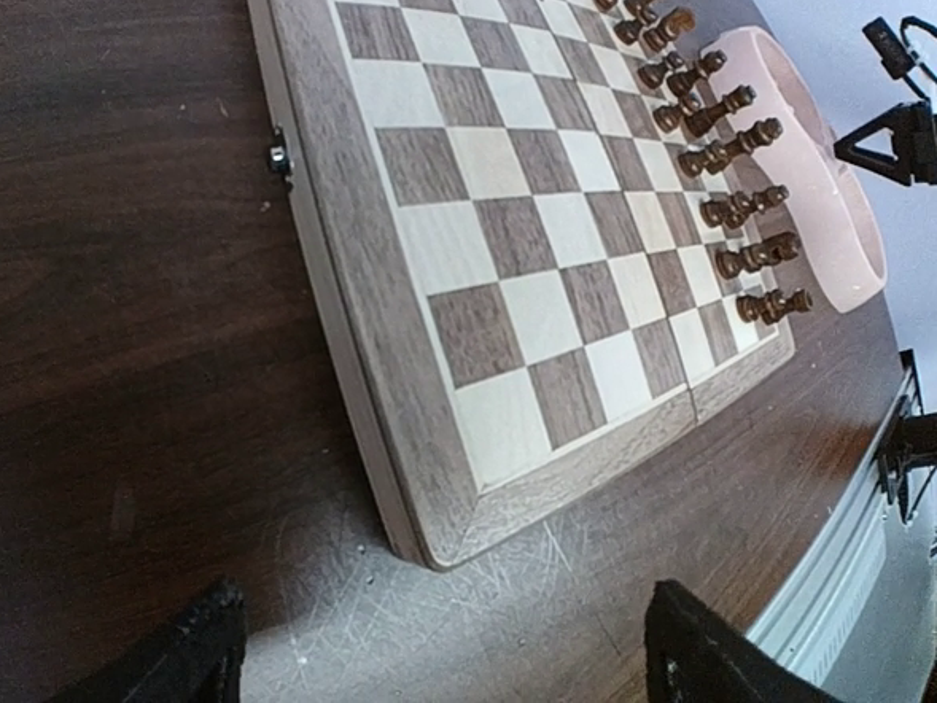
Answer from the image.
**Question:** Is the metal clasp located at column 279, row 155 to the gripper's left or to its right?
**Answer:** Left, that's it.

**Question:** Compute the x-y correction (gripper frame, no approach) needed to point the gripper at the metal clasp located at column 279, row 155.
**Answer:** The gripper should go 5.9 cm to the left and 7.3 cm up.

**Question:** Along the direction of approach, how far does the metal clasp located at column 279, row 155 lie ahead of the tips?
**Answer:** Still 11.9 cm.

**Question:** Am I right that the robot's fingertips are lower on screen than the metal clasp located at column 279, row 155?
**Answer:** Yes.

